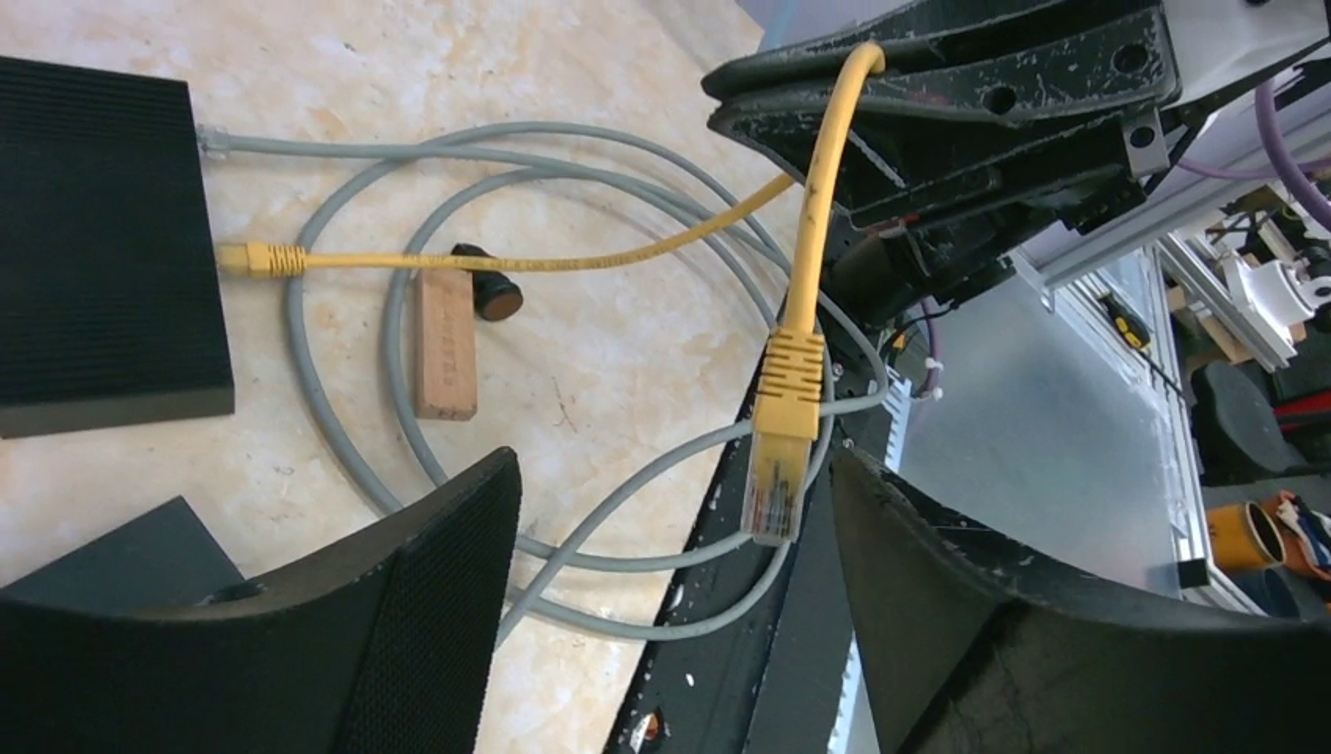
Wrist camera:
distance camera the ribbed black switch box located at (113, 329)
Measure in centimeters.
About 23.3 centimeters from the camera.
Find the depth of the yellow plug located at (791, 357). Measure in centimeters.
Estimated at 13.6 centimeters.
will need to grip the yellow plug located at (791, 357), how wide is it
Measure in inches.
About 0.5 inches.
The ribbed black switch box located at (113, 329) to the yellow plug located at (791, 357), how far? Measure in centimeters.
About 24.0 centimeters apart.
